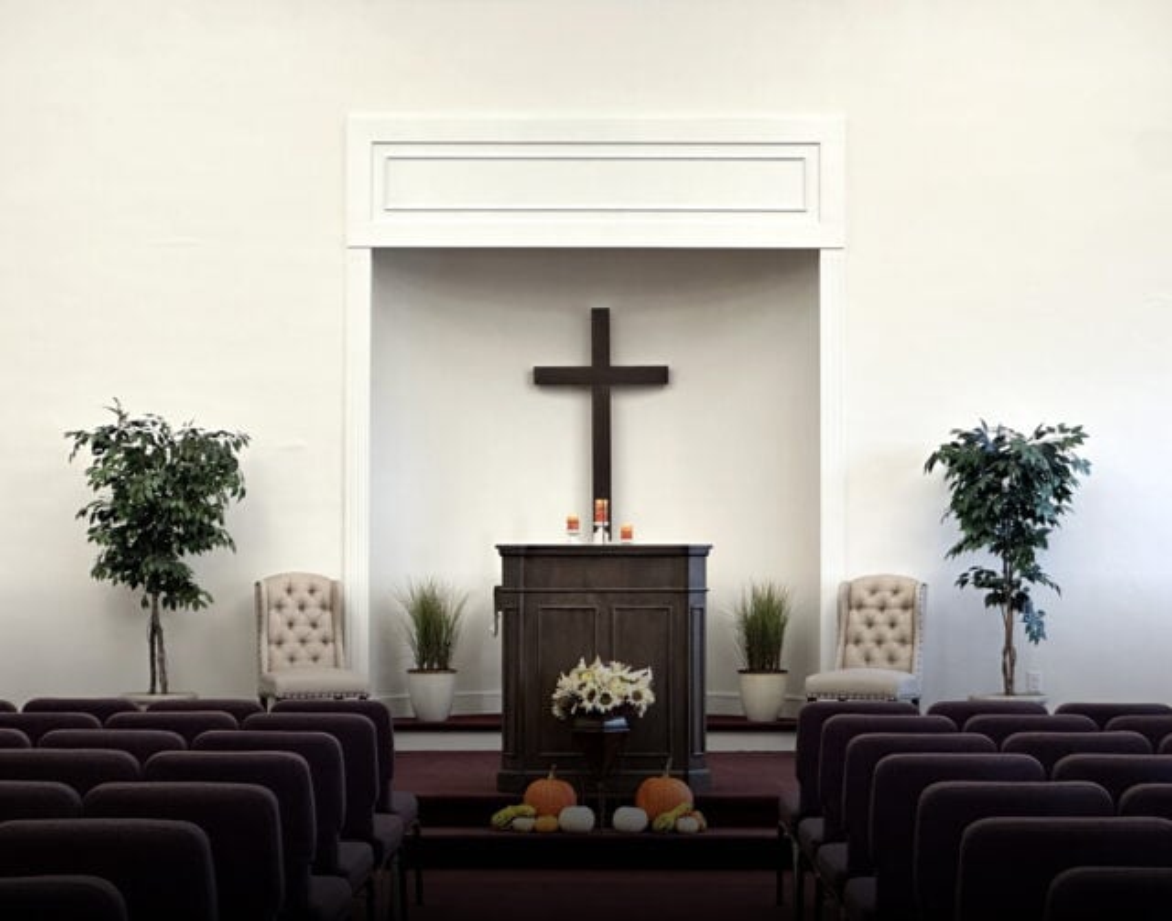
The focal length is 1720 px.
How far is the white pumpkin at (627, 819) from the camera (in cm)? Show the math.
Edge pixels: (611, 819), (649, 819)
Physical size ≈ 16.2 cm
Apparent size = 649 - 611 = 38 px
Distance from the camera = focal length * physical size / apparent size = 1720 * 16.2 / 38 = 733.3 cm
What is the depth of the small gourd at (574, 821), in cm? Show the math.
Edge pixels: (557, 819), (595, 819)
Physical size ≈ 16.0 cm
Apparent size = 595 - 557 = 38 px
Distance from the camera = focal length * physical size / apparent size = 1720 * 16.0 / 38 = 724.2 cm
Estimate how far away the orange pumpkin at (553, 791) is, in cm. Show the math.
Edge pixels: (530, 807), (569, 783)
Physical size ≈ 20.0 cm
Apparent size = sqrt((569 - 530)^2 + (807 - 783)^2) = 46 px
Distance from the camera = focal length * physical size / apparent size = 1720 * 20.0 / 46 = 747.8 cm
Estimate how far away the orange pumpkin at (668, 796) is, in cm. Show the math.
Edge pixels: (635, 804), (690, 787)
Physical size ≈ 25.0 cm
Apparent size = sqrt((690 - 635)^2 + (804 - 787)^2) = 58 px
Distance from the camera = focal length * physical size / apparent size = 1720 * 25.0 / 58 = 741.4 cm
